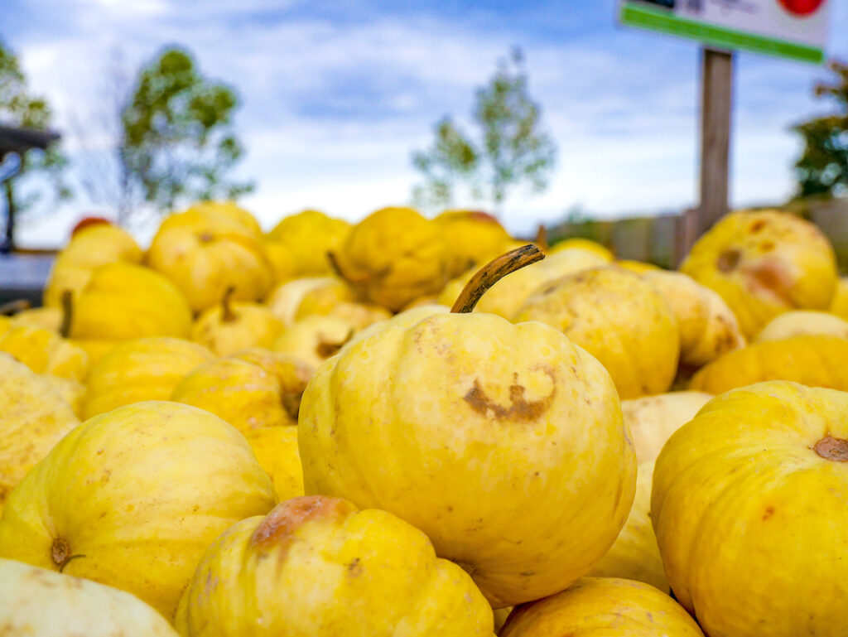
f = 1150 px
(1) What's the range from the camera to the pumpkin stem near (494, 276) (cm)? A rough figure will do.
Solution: The depth is 59 cm.
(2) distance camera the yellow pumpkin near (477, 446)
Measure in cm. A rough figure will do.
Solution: Close to 50 cm.
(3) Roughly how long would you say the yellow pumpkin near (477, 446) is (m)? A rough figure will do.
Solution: Maybe 0.15 m.
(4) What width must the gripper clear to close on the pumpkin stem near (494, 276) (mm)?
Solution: The pumpkin stem near (494, 276): about 11 mm.
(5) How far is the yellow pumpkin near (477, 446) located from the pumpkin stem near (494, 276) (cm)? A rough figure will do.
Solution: It comes to 12 cm.
